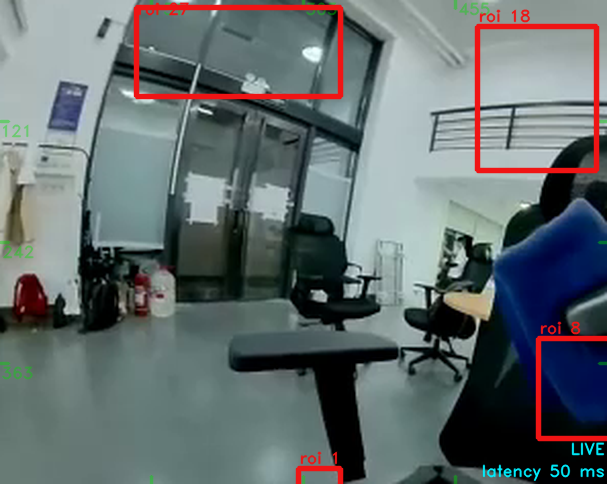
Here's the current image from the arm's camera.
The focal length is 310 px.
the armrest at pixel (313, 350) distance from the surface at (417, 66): 19.6 feet
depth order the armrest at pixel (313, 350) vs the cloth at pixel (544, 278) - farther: The armrest
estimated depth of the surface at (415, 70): 16.6 feet
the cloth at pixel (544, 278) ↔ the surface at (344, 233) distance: 16.4 feet
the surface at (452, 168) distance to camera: 15.8 feet
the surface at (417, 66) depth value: 16.6 feet
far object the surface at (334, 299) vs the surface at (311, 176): The surface at (311, 176)
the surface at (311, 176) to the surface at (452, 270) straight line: 12.0 feet
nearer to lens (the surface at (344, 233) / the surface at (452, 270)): The surface at (344, 233)
